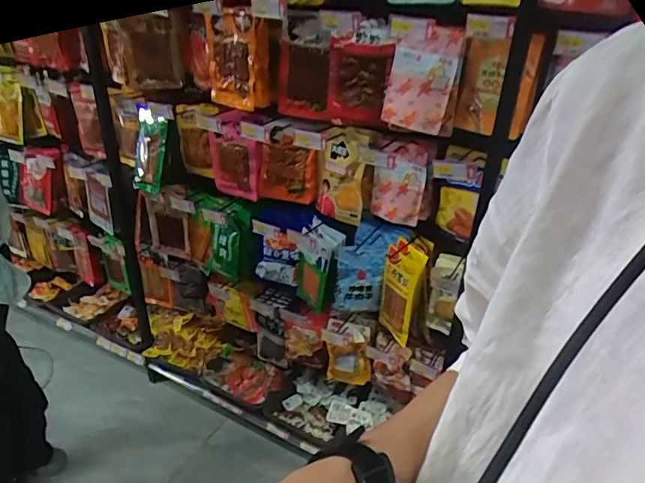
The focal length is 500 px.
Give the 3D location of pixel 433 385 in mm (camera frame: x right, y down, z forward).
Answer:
(101, 132, 452)

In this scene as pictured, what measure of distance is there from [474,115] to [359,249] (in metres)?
0.468

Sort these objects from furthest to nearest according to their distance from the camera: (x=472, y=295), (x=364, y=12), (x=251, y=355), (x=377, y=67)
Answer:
(x=251, y=355) > (x=377, y=67) > (x=364, y=12) > (x=472, y=295)

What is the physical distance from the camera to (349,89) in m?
1.201

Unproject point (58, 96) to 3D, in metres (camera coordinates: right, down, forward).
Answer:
(-1.023, -0.562, 1.919)

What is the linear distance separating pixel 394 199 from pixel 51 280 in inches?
73.49

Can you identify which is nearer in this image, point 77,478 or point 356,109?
point 356,109

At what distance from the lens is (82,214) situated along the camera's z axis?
2.095 metres

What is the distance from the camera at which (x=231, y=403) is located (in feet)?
5.958

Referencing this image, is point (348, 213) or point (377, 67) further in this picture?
point (348, 213)

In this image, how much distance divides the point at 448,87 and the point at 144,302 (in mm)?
1590

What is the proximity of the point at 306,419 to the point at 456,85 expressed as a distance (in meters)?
1.212

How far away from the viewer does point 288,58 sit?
130.2 centimetres

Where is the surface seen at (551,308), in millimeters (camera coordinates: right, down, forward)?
(139, 41, 300)

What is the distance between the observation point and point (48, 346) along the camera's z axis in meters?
1.998

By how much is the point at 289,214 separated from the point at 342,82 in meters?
0.447

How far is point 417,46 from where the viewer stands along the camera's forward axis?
1.079 m

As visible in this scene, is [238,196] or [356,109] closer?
[356,109]

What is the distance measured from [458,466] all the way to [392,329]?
3.675ft

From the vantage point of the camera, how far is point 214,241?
1641 mm

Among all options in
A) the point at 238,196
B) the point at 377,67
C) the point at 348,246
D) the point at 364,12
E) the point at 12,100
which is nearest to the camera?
the point at 364,12

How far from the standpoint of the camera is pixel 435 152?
4.237ft

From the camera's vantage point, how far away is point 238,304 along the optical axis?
1.752 meters
